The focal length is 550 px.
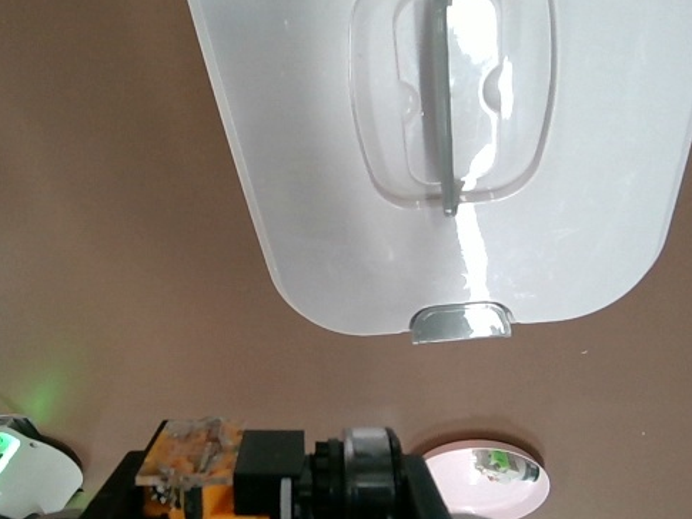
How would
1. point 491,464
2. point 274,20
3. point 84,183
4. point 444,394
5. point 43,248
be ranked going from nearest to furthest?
1. point 274,20
2. point 84,183
3. point 43,248
4. point 444,394
5. point 491,464

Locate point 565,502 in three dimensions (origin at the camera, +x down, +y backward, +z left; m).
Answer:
(0.331, -0.752, -0.298)

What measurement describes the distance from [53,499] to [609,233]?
0.772m

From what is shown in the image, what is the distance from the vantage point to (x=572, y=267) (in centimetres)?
33.6

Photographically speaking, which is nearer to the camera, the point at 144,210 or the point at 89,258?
the point at 144,210

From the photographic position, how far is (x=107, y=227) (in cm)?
51.9

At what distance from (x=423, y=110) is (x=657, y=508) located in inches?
28.59

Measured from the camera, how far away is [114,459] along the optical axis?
751 mm

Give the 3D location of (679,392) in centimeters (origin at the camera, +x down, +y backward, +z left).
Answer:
(14.6, -61.7, -36.3)

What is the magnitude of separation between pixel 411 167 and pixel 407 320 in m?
0.110

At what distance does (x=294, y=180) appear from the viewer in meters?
0.310

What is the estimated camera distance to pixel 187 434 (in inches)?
5.64

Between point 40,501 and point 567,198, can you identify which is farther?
point 40,501

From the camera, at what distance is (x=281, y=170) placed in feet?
1.006

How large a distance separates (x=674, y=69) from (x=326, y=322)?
0.235 meters

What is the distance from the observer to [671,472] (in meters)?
0.701

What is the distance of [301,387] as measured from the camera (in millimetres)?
642
